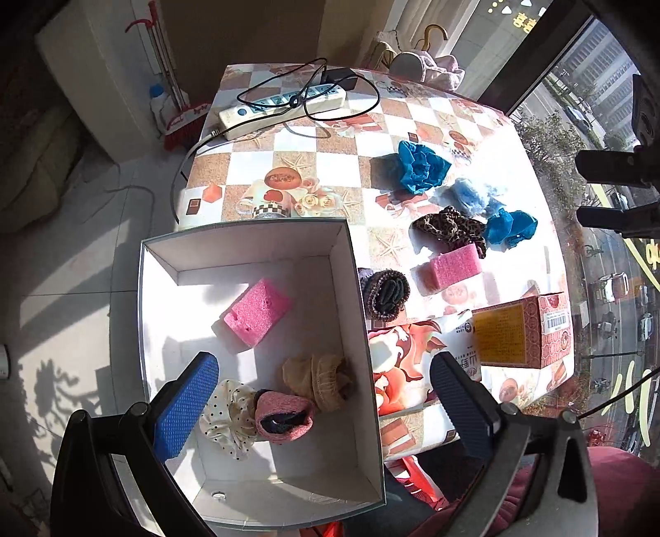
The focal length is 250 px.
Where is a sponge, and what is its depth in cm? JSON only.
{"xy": [258, 312], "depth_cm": 27.2}
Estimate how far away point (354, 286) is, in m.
0.226
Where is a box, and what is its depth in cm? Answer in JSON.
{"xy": [354, 289], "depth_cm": 22.7}
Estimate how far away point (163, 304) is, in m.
0.239
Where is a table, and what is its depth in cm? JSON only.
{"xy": [330, 149], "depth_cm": 36.2}
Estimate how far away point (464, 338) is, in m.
0.258
